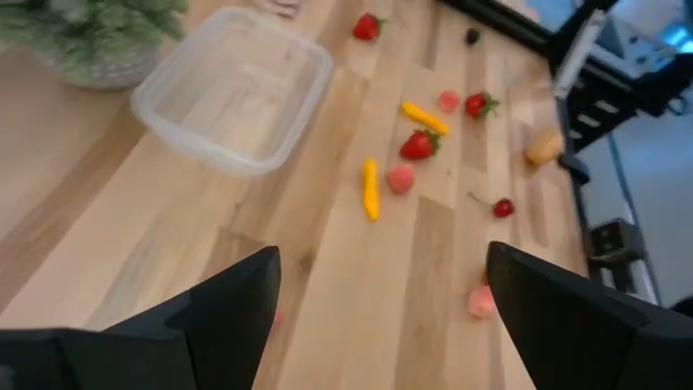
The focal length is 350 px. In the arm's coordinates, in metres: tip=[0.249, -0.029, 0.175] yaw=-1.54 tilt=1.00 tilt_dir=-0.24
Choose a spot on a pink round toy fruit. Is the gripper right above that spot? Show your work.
Pink round toy fruit: at (401, 177)
Spot straight below the gripper: (266, 360)
Error right in the image ≈ 0.108 m
Error up in the image ≈ 0.175 m
Image right, in the arm's axes = (cos(yaw), sin(yaw)) = (cos(-1.54), sin(-1.54)) = (0.031, -1.000)
Image up, in the arm's axes = (-sin(yaw), cos(yaw)) = (1.000, 0.031)
Move = error right × image right + error up × image up = 0.108 × (0.031, -1.000) + 0.175 × (1.000, 0.031) = (0.178, -0.103) m
New position = tip + move = (0.249, -0.029) + (0.178, -0.103) = (0.427, -0.132) m
Distance to move = √(0.178² + (-0.103)²) = 0.206 m
Lined up (within 0.02 m)? 0.206 ≥ 0.02, so no
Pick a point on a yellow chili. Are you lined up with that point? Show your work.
Yellow chili: at (413, 109)
Spot straight below the gripper: (266, 360)
Error right in the image ≈ 0.138 m
Error up in the image ≈ 0.293 m
Image right, in the arm's axes = (cos(yaw), sin(yaw)) = (cos(-1.54), sin(-1.54)) = (0.031, -1.000)
Image up, in the arm's axes = (-sin(yaw), cos(yaw)) = (1.000, 0.031)
Move = error right × image right + error up × image up = 0.138 × (0.031, -1.000) + 0.293 × (1.000, 0.031) = (0.297, -0.129) m
New position = tip + move = (0.249, -0.029) + (0.297, -0.129) = (0.546, -0.158) m
Distance to move = √(0.297² + (-0.129)²) = 0.324 m
Lined up (within 0.02 m)? 0.324 ≥ 0.02, so no
